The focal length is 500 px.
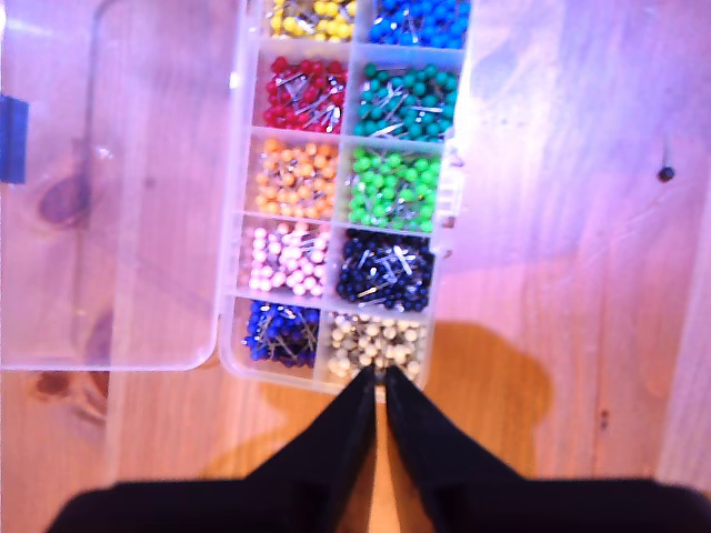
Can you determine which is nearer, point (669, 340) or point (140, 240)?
point (669, 340)

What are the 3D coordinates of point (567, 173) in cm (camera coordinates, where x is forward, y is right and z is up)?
(15.1, 6.1, 3.0)

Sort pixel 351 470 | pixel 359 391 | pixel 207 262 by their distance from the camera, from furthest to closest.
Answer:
1. pixel 207 262
2. pixel 359 391
3. pixel 351 470

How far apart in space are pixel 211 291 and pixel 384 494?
91 mm

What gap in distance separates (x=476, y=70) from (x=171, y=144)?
0.103 m

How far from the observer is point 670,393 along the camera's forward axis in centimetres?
15.1

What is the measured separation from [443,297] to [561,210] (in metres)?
0.044

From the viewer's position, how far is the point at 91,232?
181 millimetres

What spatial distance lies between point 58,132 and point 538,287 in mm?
173

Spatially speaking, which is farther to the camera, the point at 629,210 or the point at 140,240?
the point at 140,240

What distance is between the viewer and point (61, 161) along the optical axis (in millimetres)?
180

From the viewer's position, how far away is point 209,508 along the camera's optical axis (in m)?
0.055

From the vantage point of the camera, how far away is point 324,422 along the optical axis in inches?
3.91

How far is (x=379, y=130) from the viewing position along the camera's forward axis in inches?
5.96

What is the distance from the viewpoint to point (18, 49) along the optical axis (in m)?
0.180

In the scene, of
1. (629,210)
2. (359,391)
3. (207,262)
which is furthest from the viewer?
(207,262)

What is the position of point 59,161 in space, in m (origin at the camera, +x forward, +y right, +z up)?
(0.181, -0.108, 0.040)

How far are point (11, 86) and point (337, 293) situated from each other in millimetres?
142

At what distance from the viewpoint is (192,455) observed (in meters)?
0.181

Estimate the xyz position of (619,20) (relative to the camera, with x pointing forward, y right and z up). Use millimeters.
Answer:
(145, 74, 73)

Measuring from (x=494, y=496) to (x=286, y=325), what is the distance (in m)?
0.115

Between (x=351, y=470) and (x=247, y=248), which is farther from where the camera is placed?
(x=247, y=248)

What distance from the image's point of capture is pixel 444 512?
67 mm
